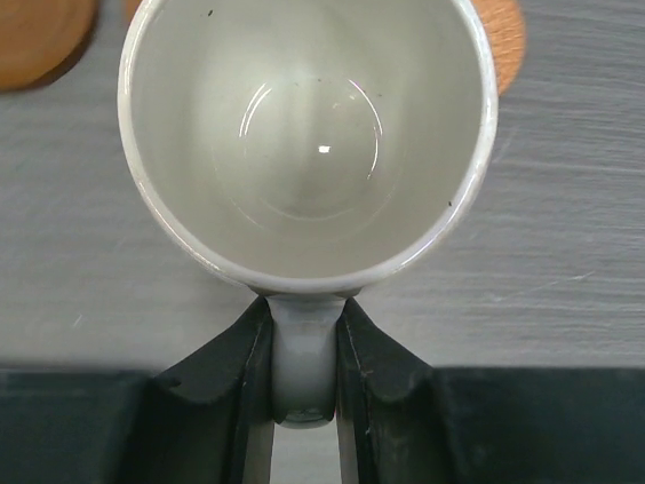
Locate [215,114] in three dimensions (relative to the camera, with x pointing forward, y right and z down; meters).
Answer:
(0.137, -0.033, -0.039)

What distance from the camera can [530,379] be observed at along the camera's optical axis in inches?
1.34

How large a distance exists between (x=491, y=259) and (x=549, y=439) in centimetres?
26.4

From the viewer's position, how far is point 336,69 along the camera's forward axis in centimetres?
14.6

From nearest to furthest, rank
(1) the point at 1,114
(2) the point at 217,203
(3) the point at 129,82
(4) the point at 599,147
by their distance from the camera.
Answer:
(3) the point at 129,82 < (2) the point at 217,203 < (1) the point at 1,114 < (4) the point at 599,147

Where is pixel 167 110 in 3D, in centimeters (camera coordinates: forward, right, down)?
(11.6, -4.0, -3.4)

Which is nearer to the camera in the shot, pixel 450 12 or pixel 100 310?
pixel 450 12

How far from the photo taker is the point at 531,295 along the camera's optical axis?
28.4 centimetres

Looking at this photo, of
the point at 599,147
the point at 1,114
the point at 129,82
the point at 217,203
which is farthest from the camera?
the point at 599,147

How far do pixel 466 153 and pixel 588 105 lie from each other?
0.796ft

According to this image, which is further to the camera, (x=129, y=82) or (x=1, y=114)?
(x=1, y=114)

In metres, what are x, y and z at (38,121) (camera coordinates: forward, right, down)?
(0.241, -0.156, -0.066)

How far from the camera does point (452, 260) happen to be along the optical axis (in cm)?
27.6

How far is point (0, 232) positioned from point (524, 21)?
33.5 cm

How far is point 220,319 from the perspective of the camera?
25.4 cm

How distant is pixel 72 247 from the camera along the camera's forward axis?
24.2 centimetres

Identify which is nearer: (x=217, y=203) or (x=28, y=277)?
(x=217, y=203)

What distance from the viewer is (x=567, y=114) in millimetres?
290

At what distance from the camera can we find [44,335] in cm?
23.9

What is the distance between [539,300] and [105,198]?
26.7 cm

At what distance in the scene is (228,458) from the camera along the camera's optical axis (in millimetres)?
68

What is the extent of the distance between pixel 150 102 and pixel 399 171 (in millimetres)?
74

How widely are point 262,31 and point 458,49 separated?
57mm
